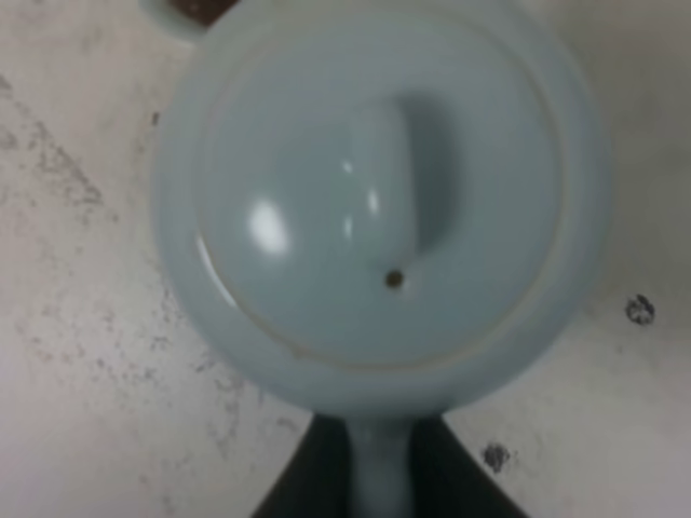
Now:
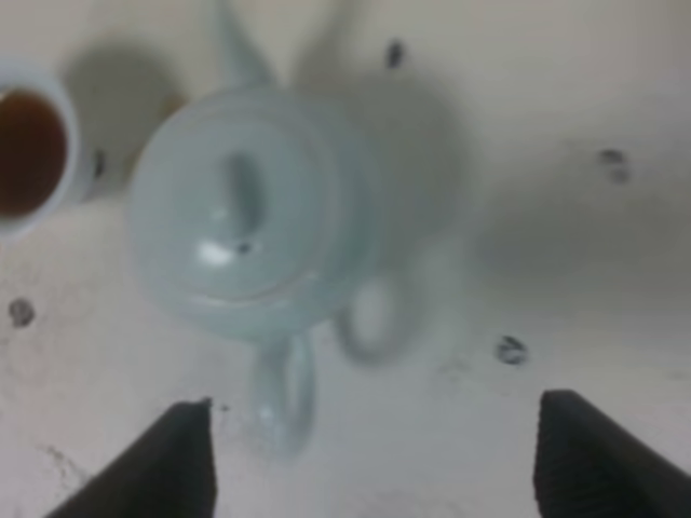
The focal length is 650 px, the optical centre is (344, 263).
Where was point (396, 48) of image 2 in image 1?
out of view
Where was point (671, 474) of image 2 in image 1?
on the gripper
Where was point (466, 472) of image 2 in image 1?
[555, 405]
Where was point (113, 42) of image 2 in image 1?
out of view
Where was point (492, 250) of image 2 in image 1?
[654, 207]
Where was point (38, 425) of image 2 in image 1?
[152, 242]
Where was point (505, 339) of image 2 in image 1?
[636, 295]
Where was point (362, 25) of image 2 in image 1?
out of view
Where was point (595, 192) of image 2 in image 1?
out of view
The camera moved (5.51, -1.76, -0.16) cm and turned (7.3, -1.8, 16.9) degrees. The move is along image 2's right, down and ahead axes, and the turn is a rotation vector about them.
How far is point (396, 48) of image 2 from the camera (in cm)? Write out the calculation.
Match in image 1: out of view, so can't triangulate
Estimated depth ≈ 22.8 cm
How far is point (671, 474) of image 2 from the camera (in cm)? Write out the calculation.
Match in image 1: it moves with the camera, so can't triangulate
Estimated depth ≈ 8.6 cm
